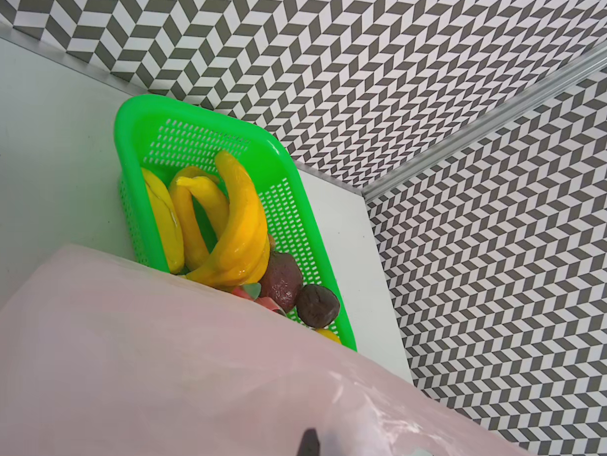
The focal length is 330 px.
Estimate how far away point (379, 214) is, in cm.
92.9
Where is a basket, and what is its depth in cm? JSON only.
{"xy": [169, 136], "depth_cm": 41.2}
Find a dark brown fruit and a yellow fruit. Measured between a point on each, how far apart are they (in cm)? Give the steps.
Dark brown fruit: pixel (318, 304), depth ≈ 45.1 cm
Yellow fruit: pixel (163, 208), depth ≈ 39.2 cm
Difference in the image plane ≈ 21.7 cm
Depth difference = 45.1 - 39.2 = 5.9 cm
Total distance = √(difference in the image plane² + depth difference²) = √(21.7² + 5.9²) = 22.5 cm
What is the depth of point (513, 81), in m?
0.661
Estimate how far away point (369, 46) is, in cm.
51.6
